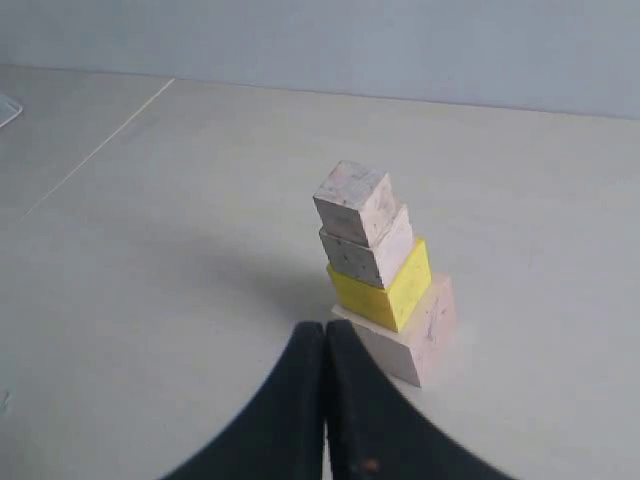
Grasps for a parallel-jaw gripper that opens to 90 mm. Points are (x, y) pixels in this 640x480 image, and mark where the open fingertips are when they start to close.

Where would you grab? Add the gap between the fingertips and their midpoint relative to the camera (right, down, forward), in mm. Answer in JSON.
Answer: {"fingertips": [[307, 221], [406, 188]], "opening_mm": 75, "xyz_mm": [28, -11, 357]}

